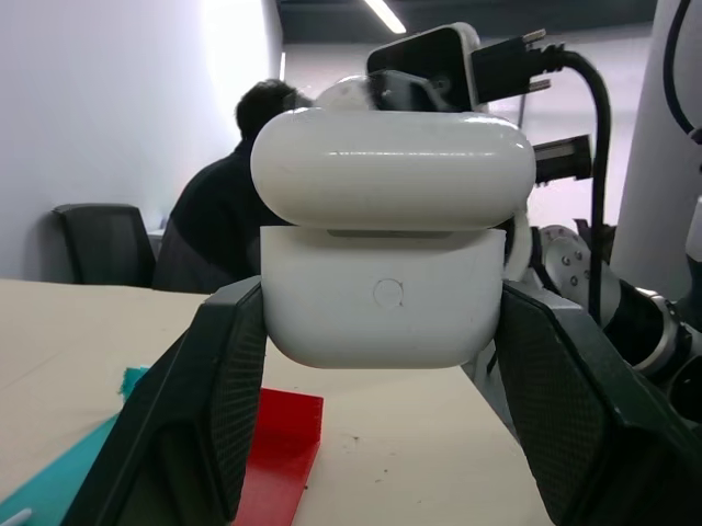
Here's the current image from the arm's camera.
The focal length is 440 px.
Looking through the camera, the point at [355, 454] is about 326 millimeters away.
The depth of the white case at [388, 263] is 88 millimeters.
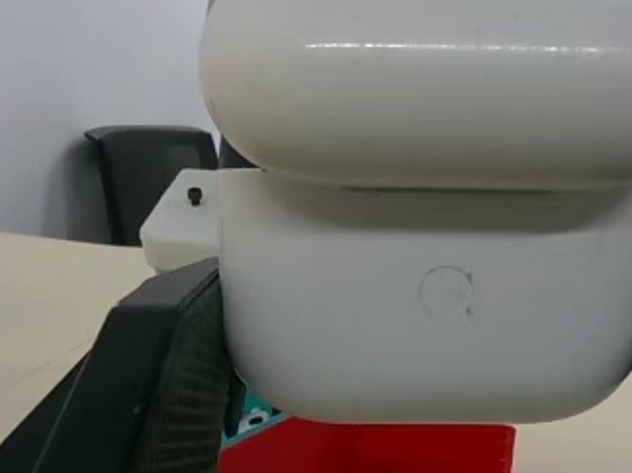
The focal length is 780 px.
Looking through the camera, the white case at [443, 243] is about 84 millimeters away.
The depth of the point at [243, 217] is 88 millimeters.
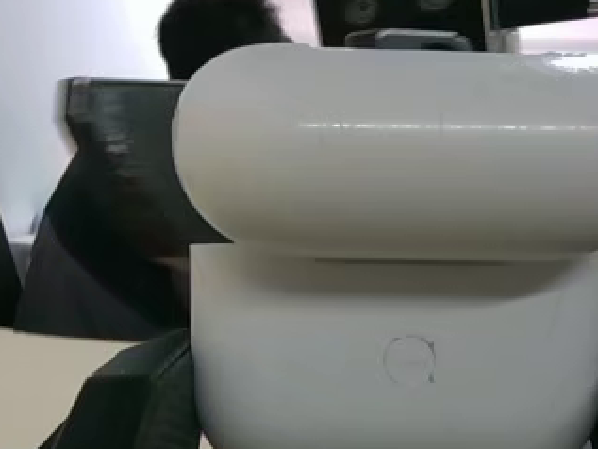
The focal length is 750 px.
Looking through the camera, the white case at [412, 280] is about 85 millimeters away.
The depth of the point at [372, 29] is 183 millimeters.
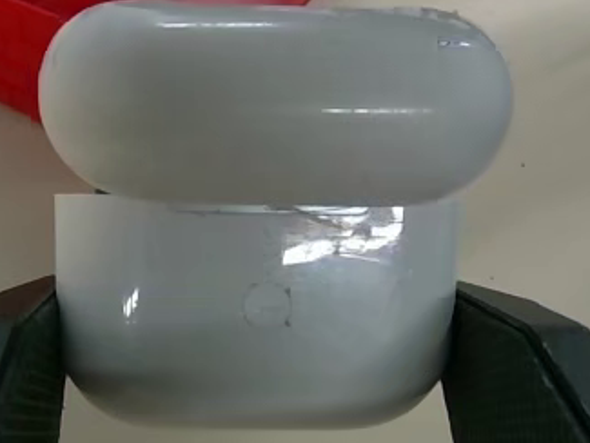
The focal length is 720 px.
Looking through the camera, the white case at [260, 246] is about 83 millimeters away.
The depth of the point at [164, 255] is 82 millimeters.
